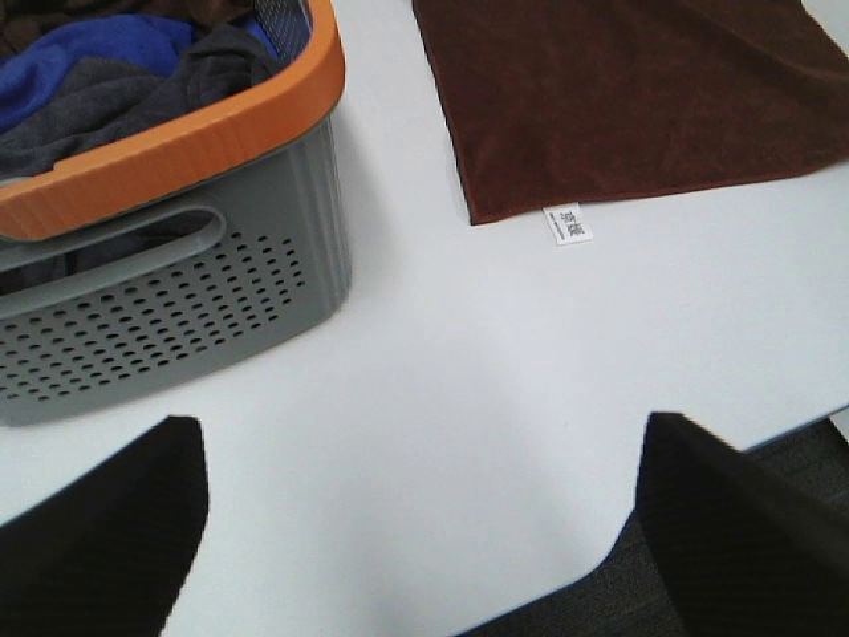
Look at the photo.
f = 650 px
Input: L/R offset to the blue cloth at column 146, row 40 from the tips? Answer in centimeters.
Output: left: 17.9 centimeters
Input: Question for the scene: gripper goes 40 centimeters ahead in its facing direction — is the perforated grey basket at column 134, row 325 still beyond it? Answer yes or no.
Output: no
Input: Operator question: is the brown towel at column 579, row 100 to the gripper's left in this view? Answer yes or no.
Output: no
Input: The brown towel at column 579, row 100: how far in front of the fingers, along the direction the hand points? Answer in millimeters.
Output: about 428 millimeters
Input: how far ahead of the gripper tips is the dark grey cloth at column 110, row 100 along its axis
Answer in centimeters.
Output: about 32.0 centimeters
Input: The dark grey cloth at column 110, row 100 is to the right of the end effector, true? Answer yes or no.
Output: no
